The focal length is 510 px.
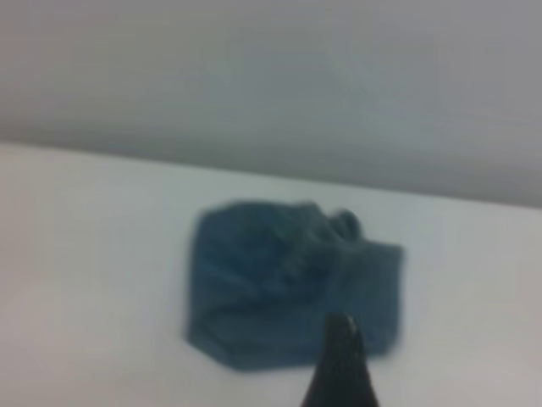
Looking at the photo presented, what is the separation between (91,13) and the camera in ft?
2.867

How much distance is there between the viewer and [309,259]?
67.8cm

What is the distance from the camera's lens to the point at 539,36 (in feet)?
2.404

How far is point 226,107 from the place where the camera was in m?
0.965

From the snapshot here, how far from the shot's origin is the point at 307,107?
0.924 metres

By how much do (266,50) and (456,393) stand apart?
0.587 metres

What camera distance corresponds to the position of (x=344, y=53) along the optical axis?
2.737ft

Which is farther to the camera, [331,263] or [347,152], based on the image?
[347,152]

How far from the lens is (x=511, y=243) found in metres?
0.769

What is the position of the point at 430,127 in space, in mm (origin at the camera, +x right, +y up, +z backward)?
(279, 138, -885)

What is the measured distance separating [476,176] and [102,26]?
0.691 metres

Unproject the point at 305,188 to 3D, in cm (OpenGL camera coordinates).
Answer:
(6.7, 3.5, -89.9)

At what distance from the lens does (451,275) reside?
730 mm

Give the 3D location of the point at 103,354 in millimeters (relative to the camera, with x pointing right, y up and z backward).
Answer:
(-207, -186, -659)

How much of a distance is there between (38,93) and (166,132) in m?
0.262

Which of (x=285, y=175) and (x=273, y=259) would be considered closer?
(x=273, y=259)

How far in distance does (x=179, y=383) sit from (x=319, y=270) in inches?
8.86

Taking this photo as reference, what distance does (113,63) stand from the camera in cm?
94.8

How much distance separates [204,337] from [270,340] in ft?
0.273

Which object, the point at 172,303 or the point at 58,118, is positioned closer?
the point at 172,303

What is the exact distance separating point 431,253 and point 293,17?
418 mm
